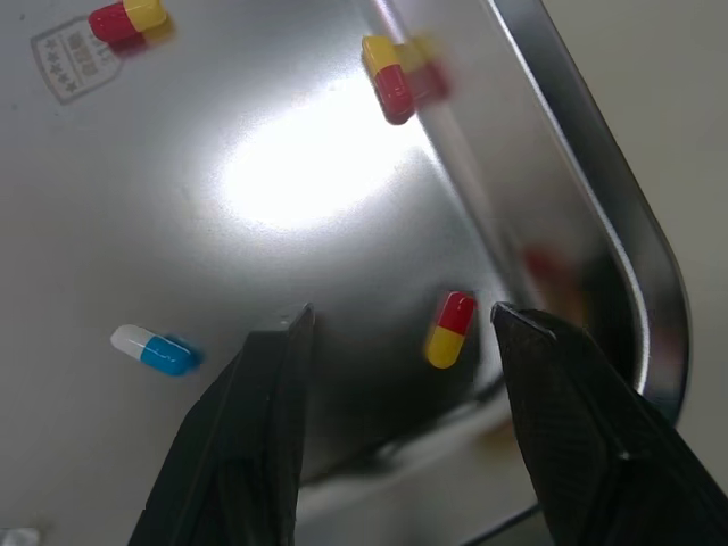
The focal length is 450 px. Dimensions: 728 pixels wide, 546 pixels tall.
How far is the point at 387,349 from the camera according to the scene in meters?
0.116

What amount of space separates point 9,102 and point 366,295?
111 mm

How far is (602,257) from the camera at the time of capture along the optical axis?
0.097m

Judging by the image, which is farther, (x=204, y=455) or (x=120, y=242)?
(x=120, y=242)

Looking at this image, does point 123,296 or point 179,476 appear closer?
point 179,476

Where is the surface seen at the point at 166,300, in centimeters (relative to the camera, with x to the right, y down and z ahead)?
(-5.3, 0.7, 11.7)

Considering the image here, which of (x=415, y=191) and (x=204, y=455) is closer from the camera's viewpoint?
(x=204, y=455)

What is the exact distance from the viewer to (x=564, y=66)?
96 mm

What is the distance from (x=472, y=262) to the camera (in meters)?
0.116

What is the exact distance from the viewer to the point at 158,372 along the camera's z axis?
0.117 m

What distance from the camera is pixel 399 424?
0.375 ft

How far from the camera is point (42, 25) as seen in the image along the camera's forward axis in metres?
0.122

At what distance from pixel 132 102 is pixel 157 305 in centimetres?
5.6

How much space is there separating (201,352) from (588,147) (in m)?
0.105

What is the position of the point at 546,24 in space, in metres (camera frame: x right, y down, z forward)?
(0.039, -0.054, 0.096)

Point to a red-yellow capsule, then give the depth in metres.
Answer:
(449, 331), 0.114 metres

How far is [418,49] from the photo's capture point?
0.117 meters
